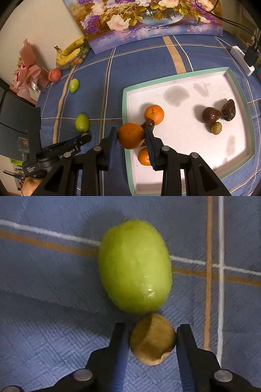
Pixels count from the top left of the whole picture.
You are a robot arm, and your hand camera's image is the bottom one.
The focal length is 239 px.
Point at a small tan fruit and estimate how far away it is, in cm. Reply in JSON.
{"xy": [152, 339], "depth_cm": 11.4}
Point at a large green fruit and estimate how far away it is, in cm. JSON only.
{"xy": [135, 270], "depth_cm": 11.1}
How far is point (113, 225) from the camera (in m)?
0.147
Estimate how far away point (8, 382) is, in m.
0.110
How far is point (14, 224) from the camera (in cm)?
13.3
